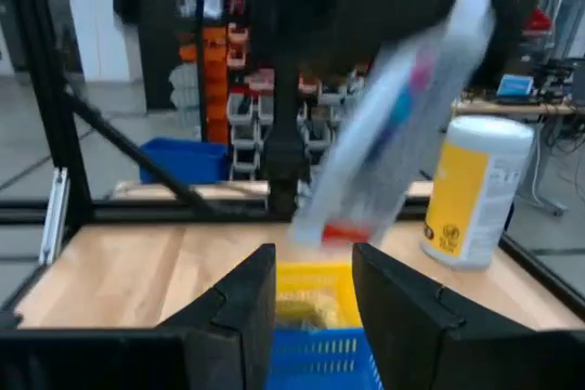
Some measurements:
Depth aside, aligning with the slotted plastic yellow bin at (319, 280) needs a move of 4.0 centimetres to the right and 20.0 centimetres down.
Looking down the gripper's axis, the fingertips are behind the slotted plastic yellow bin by 28.5 centimetres.
